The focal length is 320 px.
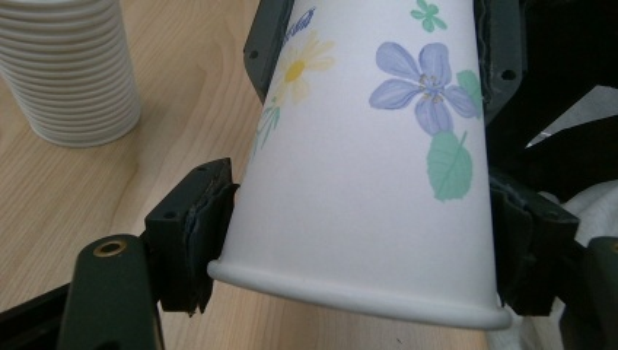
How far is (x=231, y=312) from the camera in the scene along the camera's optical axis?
180mm

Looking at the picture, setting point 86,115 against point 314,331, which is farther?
point 86,115

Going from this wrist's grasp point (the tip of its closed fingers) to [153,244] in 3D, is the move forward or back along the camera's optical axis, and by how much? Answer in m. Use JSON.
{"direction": "back", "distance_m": 0.045}

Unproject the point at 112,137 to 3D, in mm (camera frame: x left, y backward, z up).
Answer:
(144, -232, 27)

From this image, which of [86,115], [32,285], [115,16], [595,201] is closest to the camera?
[32,285]

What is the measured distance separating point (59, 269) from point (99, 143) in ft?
0.307

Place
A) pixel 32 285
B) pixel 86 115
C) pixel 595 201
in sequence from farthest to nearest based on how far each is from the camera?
pixel 595 201
pixel 86 115
pixel 32 285

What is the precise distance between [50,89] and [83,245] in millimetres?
96

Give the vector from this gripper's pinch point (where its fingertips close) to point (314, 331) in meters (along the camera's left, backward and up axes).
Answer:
(0.007, -0.071, -0.085)

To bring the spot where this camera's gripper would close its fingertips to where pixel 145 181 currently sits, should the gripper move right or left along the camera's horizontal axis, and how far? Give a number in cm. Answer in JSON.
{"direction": "left", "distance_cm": 12.4}

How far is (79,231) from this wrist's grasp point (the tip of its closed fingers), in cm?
16.8

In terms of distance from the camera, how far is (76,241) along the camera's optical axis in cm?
18.3

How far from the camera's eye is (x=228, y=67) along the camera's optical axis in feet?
1.057

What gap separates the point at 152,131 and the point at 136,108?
0.068 feet

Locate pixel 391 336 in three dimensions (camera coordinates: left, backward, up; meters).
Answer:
(-0.051, -0.192, -0.099)

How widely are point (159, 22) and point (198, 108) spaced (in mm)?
146

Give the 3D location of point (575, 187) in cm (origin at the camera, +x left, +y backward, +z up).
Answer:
(-28.4, -33.2, -1.4)

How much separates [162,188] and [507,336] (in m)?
0.257

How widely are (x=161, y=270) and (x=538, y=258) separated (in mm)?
82

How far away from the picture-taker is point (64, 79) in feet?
0.611

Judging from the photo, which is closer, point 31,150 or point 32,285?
point 32,285

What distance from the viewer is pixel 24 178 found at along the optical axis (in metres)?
0.200

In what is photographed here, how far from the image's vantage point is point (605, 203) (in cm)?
22.9

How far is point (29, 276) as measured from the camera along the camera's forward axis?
16.7 centimetres

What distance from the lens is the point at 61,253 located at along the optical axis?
0.178 meters

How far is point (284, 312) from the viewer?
0.612 ft
